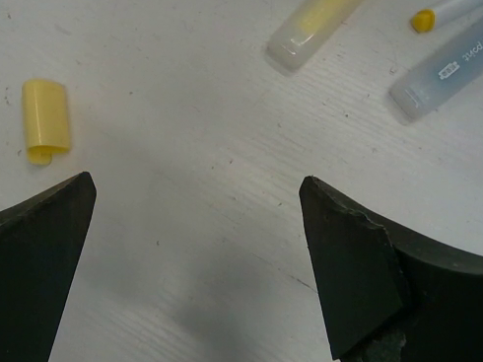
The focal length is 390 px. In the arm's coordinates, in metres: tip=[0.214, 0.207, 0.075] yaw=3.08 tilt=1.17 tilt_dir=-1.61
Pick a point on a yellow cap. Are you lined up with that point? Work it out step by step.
Yellow cap: at (44, 98)
Going straight down, the gripper lands at: (207, 205)
Error right in the picture ≈ -0.088 m
Error up in the picture ≈ 0.056 m
Picture right, in the arm's axes = (cos(yaw), sin(yaw)) = (cos(3.08), sin(3.08)) = (-0.998, 0.062)
Picture up, in the arm's axes = (-sin(yaw), cos(yaw)) = (-0.062, -0.998)
Move = error right × picture right + error up × picture up = -0.088 × (-0.998, 0.062) + 0.056 × (-0.062, -0.998) = (0.084, -0.061) m
Goal = tip + move = (0.214, 0.207) + (0.084, -0.061) = (0.298, 0.146) m
Distance to move = √(0.084² + (-0.061)²) = 0.104 m
Lined up (within 0.02 m)? 0.104 ≥ 0.02, so no
